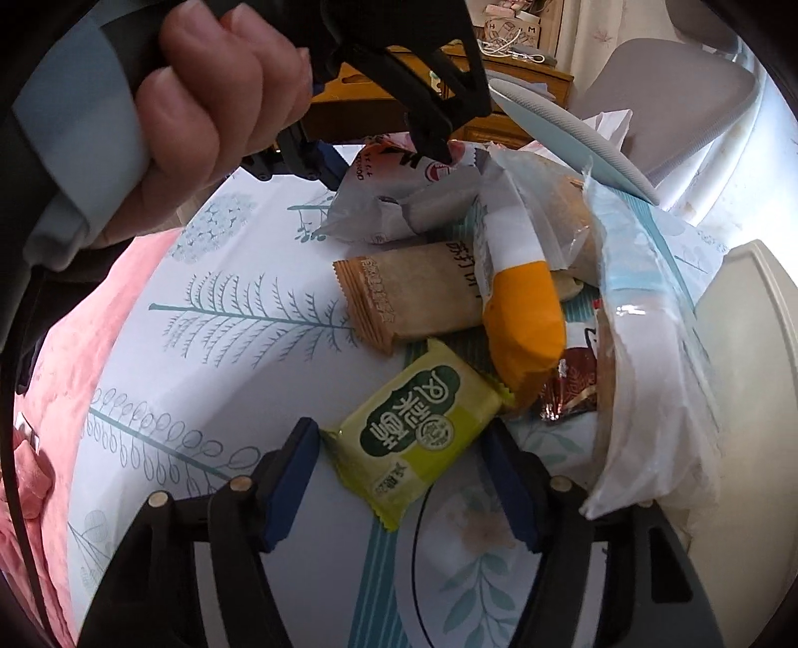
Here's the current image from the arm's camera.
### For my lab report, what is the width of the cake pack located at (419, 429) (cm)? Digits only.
4.0

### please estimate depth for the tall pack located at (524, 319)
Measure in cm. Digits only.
9.3

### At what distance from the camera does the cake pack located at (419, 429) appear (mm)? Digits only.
109

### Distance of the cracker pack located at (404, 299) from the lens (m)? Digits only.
0.143

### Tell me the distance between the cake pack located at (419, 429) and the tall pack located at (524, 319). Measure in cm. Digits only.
5.4

